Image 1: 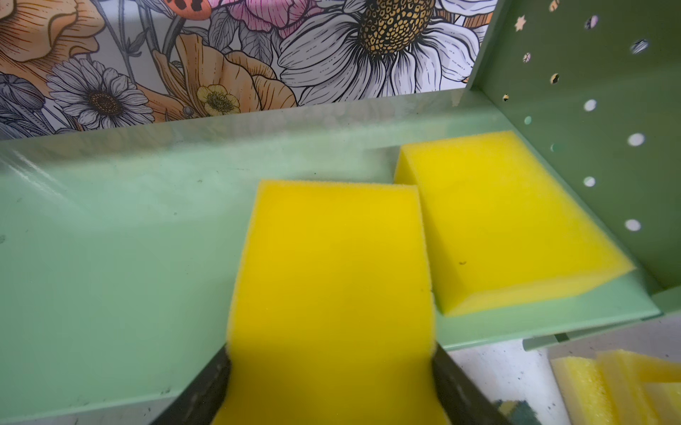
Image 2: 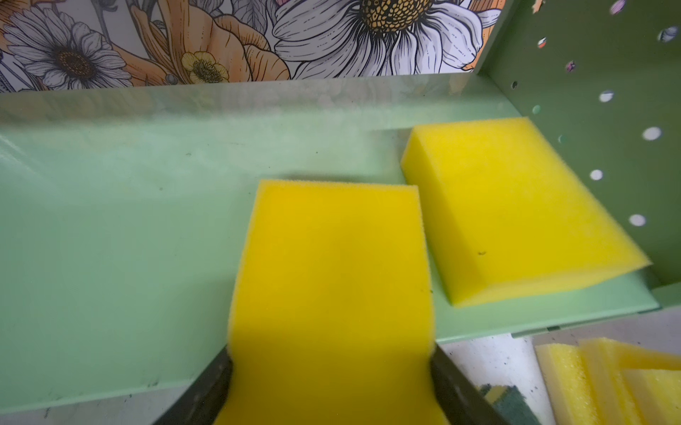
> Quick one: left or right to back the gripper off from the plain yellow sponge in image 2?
Left.
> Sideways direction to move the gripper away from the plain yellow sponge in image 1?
Left.
